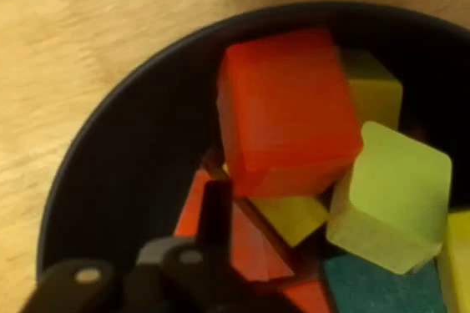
Operator: Please work out how wide the light yellow block at x=398, y=193 is. Use m.
Robot: 0.032 meters
Operator: Checking: how far is the light yellow block at x=398, y=193 from my camera right now (m)?
Robot: 0.174 meters
Operator: Tell me: the dark green block at x=390, y=302 or the red block at x=292, y=110, which is nearer the camera?
Robot: the red block
